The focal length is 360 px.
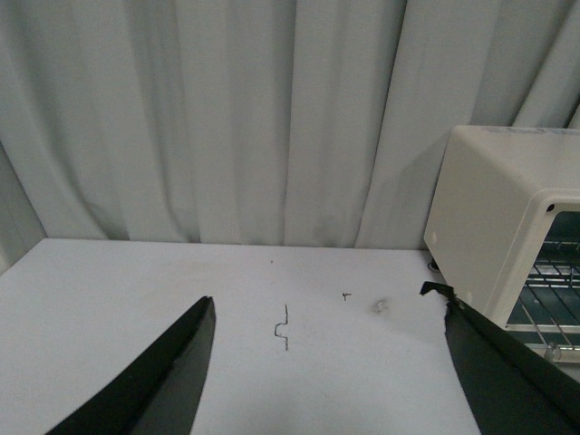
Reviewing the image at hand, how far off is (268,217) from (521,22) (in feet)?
1.258

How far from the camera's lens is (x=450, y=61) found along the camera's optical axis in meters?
0.403

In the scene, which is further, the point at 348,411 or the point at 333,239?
the point at 333,239

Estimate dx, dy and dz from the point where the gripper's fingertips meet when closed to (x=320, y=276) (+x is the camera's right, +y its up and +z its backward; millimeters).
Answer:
(34, -55, -408)

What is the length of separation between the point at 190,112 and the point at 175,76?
0.148ft

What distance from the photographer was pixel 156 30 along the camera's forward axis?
1.333 feet

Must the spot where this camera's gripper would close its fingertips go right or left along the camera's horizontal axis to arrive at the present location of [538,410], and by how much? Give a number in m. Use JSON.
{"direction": "right", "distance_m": 0.037}

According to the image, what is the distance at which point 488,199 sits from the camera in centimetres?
36.0

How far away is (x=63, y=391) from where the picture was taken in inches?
13.86

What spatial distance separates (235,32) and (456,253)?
356 millimetres

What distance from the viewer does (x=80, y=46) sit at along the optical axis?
1.354ft

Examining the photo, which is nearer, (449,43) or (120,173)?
(449,43)

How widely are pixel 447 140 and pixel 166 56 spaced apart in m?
0.358

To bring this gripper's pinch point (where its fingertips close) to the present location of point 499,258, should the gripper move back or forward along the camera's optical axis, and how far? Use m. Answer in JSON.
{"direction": "forward", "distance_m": 0.232}

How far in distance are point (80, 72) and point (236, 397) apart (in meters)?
0.413

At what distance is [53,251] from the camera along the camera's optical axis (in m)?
0.542

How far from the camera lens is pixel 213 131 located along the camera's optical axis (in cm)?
45.5

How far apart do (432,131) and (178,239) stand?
0.397 meters

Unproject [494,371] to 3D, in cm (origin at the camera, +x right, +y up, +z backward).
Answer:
(4.5, -3.2, -7.8)

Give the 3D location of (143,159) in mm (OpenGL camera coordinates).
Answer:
(-195, 84, -480)

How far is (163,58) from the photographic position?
0.422 m

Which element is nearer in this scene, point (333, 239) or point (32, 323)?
point (32, 323)

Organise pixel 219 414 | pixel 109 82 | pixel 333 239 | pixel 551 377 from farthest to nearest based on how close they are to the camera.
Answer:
pixel 333 239
pixel 109 82
pixel 219 414
pixel 551 377

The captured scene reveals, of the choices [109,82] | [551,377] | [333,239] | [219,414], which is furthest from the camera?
[333,239]

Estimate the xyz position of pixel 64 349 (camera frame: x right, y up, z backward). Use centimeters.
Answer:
(-24.8, -14.0, -39.5)

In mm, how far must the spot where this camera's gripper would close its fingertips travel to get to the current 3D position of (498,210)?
305

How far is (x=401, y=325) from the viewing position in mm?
434
